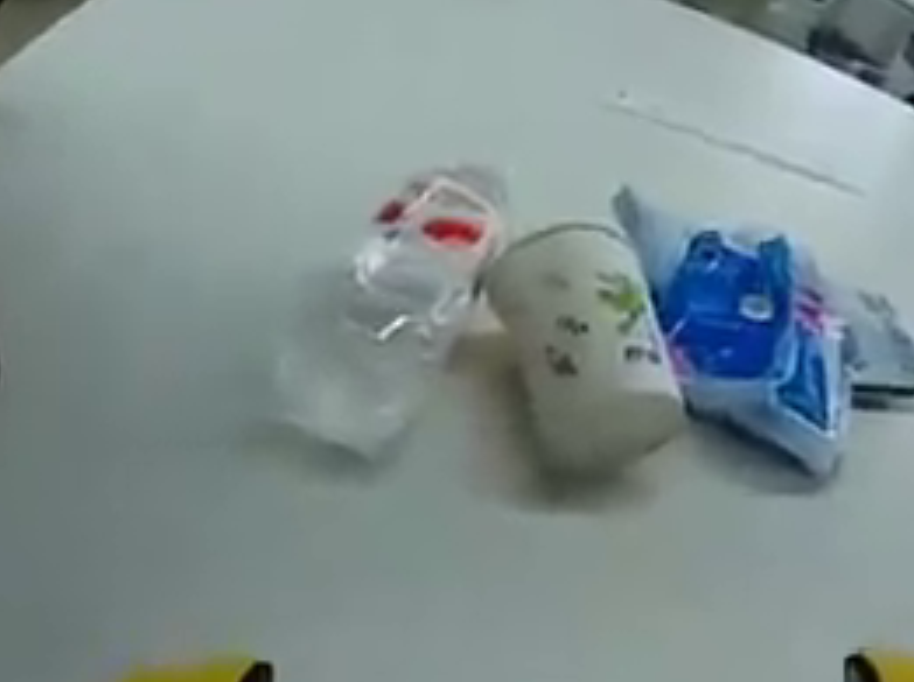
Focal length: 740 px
End to end, the paper cup spans about 10.0 cm.
The blue-white packet is at a depth of 35.9 cm.
The white tabletop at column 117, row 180 is at a depth of 31.7 cm.
The real-world width of the paper cup is close to 5.6 cm.
